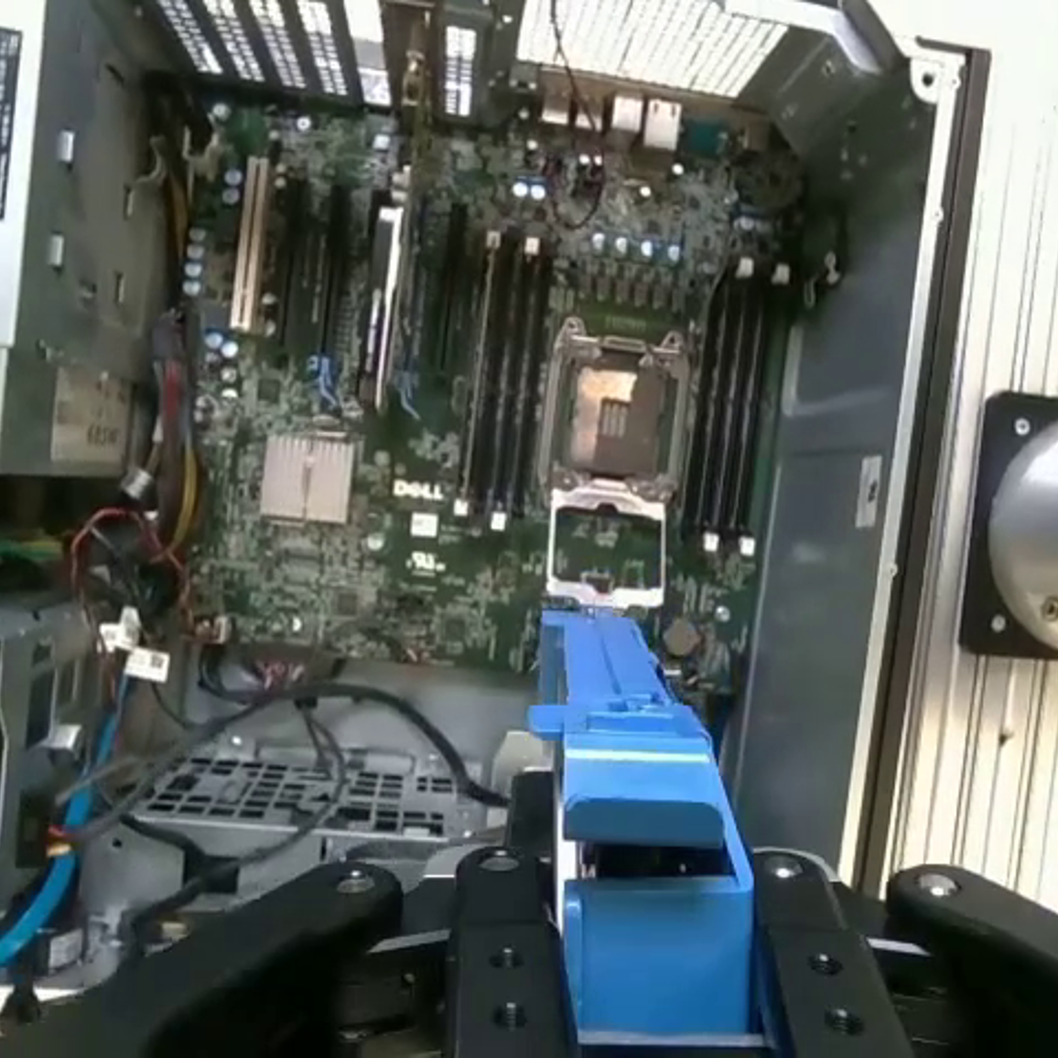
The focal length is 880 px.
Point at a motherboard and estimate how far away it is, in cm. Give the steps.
Pixel: (490, 351)
Edges: (451, 665), (503, 128)
Size in the image = sqrt((503 - 451)^2 + (665 - 128)^2) = 540 px
True size: about 28.9 cm
Distance from the camera = focal length * true size / size in the image = 880 * 28.9 / 540 = 47.1 cm
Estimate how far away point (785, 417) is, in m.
0.486
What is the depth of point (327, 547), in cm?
46.4
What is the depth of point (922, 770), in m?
0.541
